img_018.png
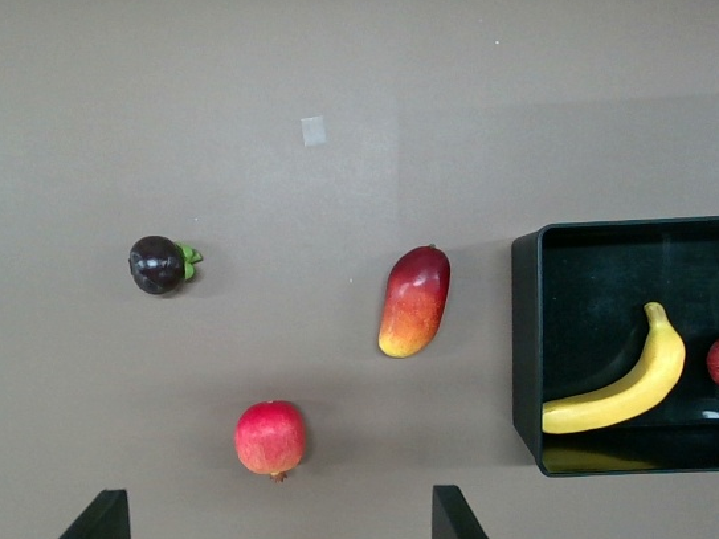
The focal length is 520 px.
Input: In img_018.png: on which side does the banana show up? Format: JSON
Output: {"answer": "right"}
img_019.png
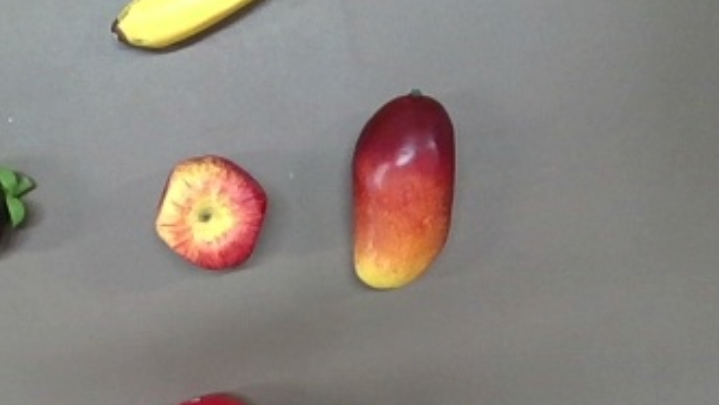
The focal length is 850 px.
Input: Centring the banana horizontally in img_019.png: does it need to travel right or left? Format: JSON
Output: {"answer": "right"}
